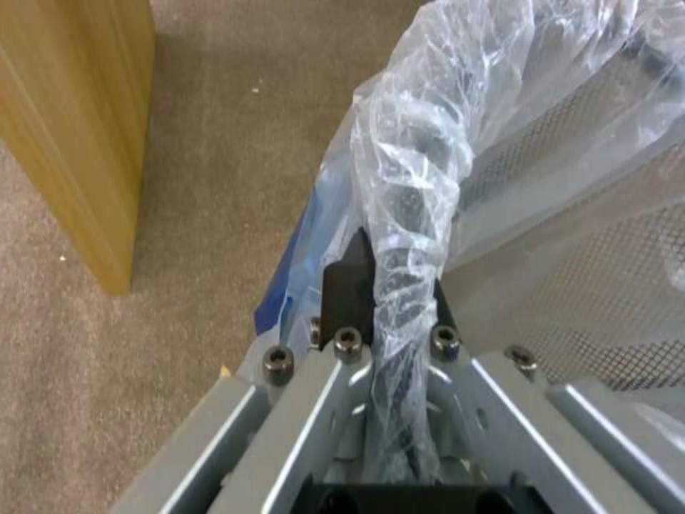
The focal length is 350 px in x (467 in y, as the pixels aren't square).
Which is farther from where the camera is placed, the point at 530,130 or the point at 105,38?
the point at 105,38

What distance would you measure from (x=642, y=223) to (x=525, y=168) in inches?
2.72

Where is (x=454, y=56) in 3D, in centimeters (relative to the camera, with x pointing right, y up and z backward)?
(4.1, 5.5, -12.6)

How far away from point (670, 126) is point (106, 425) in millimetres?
473

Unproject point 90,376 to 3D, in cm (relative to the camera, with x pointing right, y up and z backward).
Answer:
(-26.8, -9.5, -36.7)

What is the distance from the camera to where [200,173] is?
1.609 feet

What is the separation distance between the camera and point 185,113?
527mm

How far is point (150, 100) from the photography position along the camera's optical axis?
52.6 cm

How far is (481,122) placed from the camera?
0.139 m

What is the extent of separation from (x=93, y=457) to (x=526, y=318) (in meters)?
0.404

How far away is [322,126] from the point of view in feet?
1.863

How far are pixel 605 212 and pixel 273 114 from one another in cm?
47.3

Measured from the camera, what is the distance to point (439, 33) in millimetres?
127

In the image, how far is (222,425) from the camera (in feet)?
0.249

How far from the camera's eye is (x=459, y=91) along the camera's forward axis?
12.6cm

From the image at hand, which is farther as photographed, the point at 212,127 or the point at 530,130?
the point at 212,127

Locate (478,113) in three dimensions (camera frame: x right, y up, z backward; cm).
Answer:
(5.4, 4.3, -13.6)

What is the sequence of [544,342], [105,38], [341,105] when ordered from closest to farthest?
[544,342] < [105,38] < [341,105]

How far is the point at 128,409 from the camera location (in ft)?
1.190

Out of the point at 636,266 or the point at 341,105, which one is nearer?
the point at 636,266

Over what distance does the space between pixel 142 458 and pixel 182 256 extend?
0.179 metres

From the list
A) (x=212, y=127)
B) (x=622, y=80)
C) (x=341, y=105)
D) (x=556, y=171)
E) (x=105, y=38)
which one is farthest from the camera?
(x=341, y=105)

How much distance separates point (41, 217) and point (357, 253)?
0.480m
